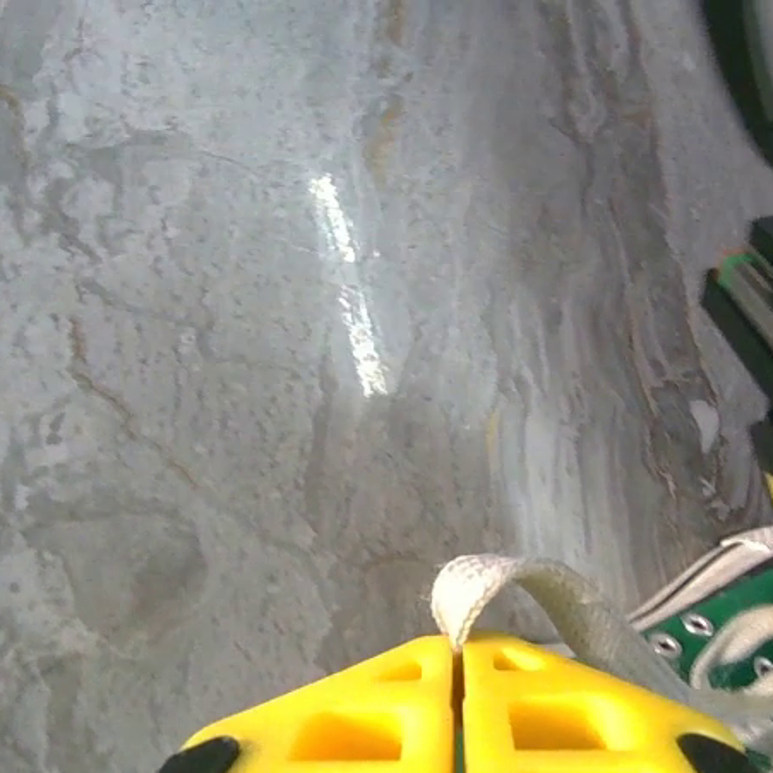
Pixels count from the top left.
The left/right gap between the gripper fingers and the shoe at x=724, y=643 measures 8 cm to the right.
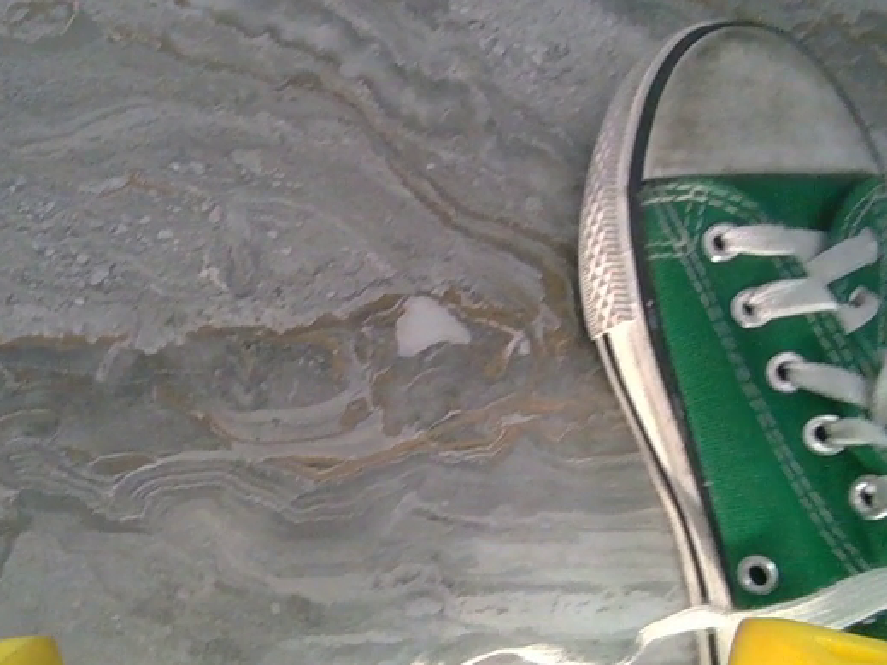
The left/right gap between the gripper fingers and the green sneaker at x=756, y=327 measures 9 cm to the right.
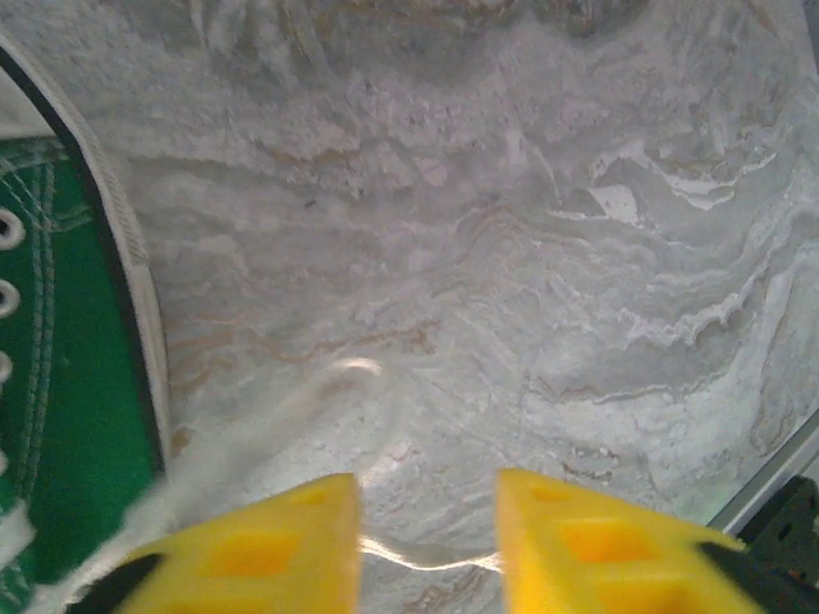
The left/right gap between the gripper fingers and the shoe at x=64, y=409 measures 9 cm to the left.
